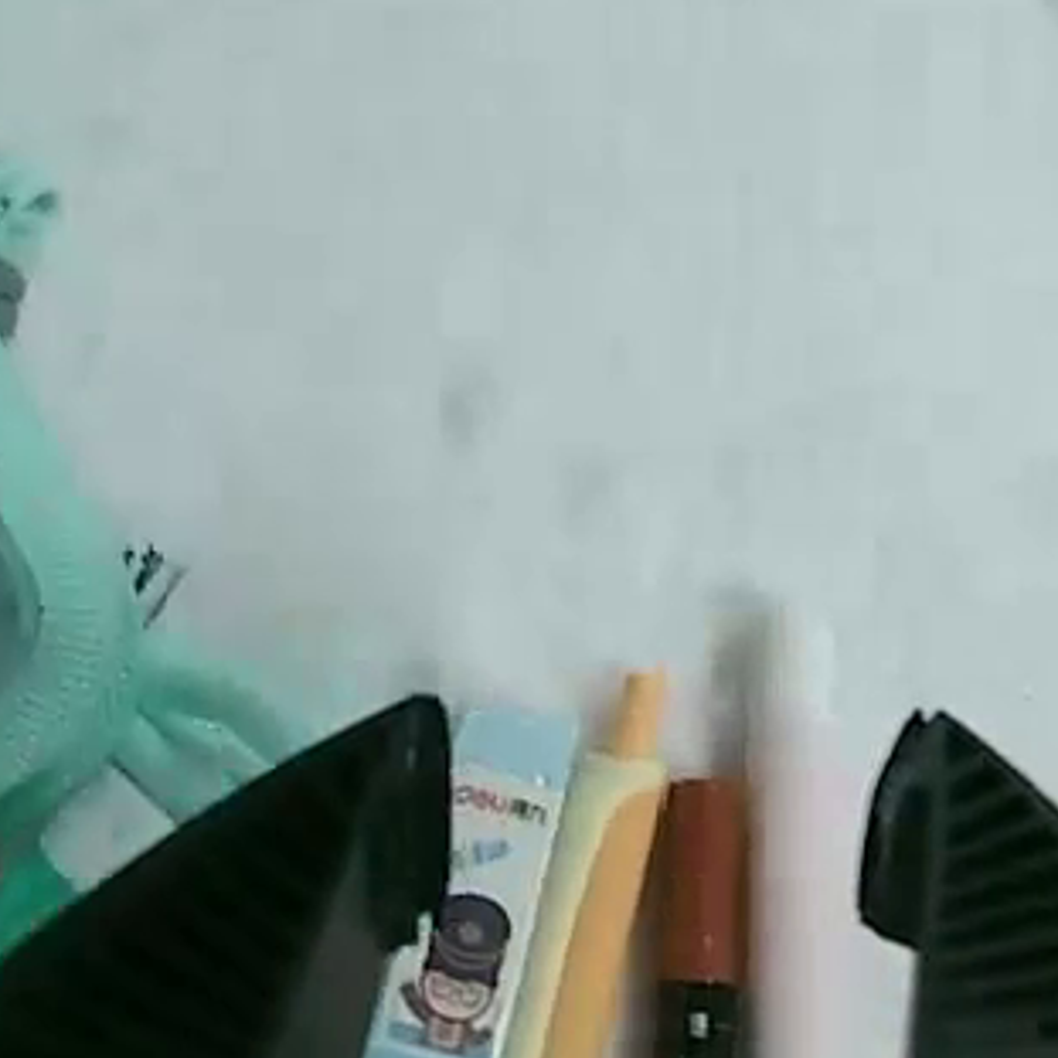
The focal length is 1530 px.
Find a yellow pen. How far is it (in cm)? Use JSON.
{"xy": [610, 818], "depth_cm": 20.2}
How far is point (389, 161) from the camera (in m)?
0.237
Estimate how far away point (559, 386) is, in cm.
22.9
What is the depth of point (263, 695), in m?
0.209
